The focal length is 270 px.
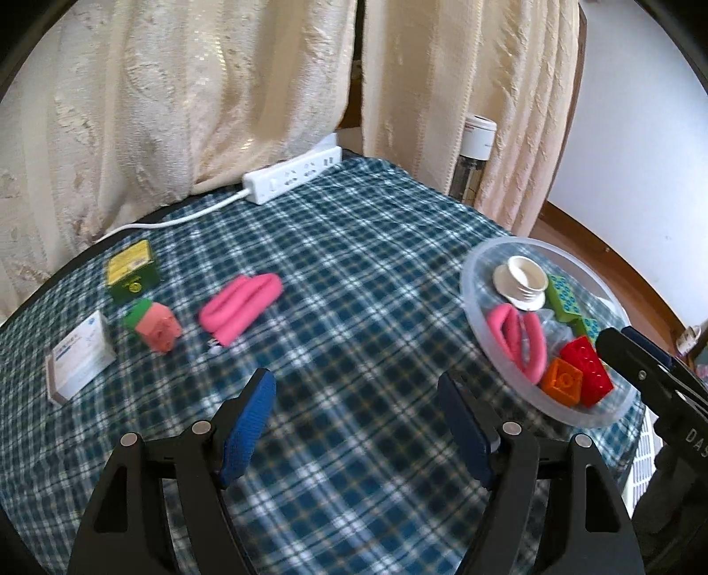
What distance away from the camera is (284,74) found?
0.27m

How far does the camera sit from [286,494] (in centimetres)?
13.2

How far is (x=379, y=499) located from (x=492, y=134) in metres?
0.69

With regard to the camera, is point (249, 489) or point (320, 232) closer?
point (249, 489)

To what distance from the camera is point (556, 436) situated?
149 millimetres

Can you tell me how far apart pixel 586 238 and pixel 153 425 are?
9.234ft

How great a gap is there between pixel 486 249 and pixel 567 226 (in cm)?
249.3

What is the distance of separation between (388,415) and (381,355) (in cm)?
4.8

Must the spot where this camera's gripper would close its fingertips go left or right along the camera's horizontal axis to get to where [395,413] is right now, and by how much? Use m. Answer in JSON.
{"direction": "right", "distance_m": 0.028}

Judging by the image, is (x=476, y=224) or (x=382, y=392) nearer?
(x=382, y=392)

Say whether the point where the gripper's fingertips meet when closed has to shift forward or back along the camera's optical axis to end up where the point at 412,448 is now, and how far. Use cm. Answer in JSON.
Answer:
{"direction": "forward", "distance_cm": 2.6}

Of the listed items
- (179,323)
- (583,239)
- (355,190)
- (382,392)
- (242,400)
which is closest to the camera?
(242,400)

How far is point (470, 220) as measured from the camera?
345mm

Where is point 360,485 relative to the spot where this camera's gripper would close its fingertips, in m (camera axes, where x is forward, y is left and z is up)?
(0.009, -0.004, -0.079)

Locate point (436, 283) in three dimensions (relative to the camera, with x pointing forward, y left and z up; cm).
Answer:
(26.0, -8.0, 1.6)

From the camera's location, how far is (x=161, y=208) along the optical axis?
0.34 m

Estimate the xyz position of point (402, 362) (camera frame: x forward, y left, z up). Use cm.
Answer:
(20.1, -3.6, -4.7)

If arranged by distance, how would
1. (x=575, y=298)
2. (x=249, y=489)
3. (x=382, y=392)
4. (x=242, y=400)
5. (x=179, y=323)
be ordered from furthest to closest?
(x=575, y=298)
(x=179, y=323)
(x=382, y=392)
(x=249, y=489)
(x=242, y=400)

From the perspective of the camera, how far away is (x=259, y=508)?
0.12 m

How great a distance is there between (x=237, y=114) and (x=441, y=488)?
529 millimetres

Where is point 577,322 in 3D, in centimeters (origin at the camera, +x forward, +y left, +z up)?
(22.4, -24.2, -2.4)

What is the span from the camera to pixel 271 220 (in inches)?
12.88

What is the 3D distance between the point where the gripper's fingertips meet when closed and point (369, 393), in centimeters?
6.2

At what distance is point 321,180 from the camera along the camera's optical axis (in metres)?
0.41

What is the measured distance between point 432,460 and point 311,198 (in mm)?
345

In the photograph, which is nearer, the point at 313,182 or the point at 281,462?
the point at 281,462

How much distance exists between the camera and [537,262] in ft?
0.95
